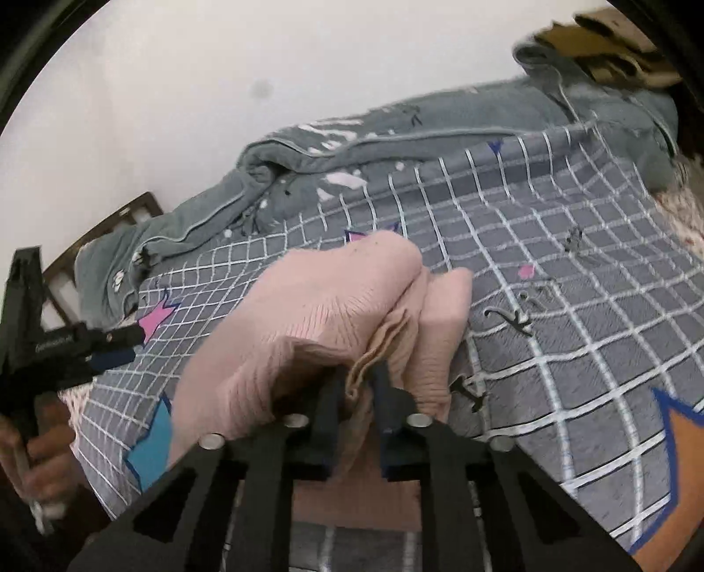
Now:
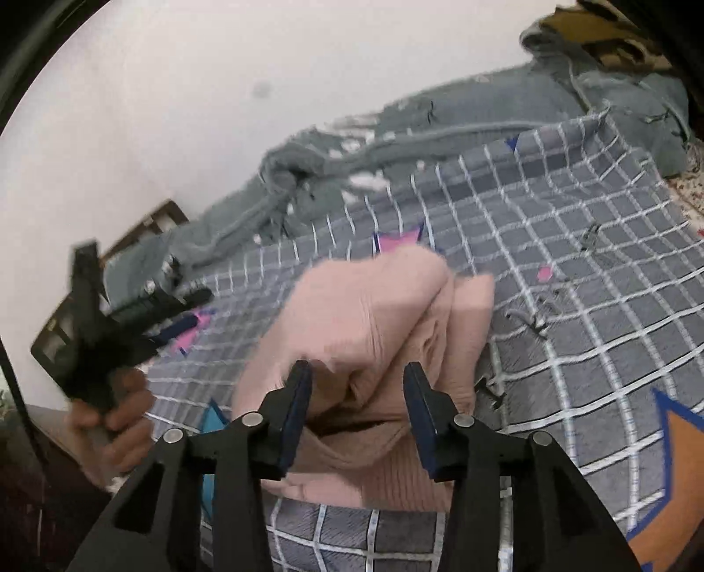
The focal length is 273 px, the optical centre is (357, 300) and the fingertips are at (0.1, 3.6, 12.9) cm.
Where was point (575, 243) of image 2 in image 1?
[558, 244]
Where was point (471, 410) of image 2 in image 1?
[446, 411]
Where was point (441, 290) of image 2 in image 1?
[413, 282]
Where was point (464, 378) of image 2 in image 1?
[437, 376]
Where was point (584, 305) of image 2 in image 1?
[570, 302]
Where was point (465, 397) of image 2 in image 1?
[438, 397]
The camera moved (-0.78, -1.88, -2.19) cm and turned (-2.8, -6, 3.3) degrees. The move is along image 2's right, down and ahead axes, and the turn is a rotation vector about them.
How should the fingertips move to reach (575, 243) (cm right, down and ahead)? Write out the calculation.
Match in image 1: (558, 244)
Lens distortion: significant, but it mostly cancels in the depth
Corrected for the turn = (558, 244) rotated by (2.8, 6, -3.3) degrees = (605, 211)
Shift in y = 211 - 243 = -32 px
Pixels from centre = 211 - 300 = -89 px
Depth = (focal length * move down - pixels from centre * move ahead) / shift = (273 * (-1.88) - (-89) * (-2.19)) / (-32) = (-513.24 - 194.91) / (-32) = -708.15 / (-32) = 22.1 cm
Right of the camera: about 23.9 cm
Down from the camera: about -6.3 cm
From the fingertips = (right, down, depth) - fingertips = (23.9, -6.3, 22.1) - (0.1, 3.6, 12.9) = (23.8, -9.9, 9.2) cm
Is that point where the fingertips would close? no
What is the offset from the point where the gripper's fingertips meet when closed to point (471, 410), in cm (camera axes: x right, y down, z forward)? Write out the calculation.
Match in image 1: (446, 411)
Lens distortion: too large to triangulate
Estimated depth: about 14.4 cm
Right of the camera: about 6.9 cm
Down from the camera: about 6.6 cm
From the fingertips = (right, down, depth) - fingertips = (6.9, 6.6, 14.4) - (0.1, 3.6, 12.9) = (6.8, 3.0, 1.5) cm
Is that point where the fingertips would close? no
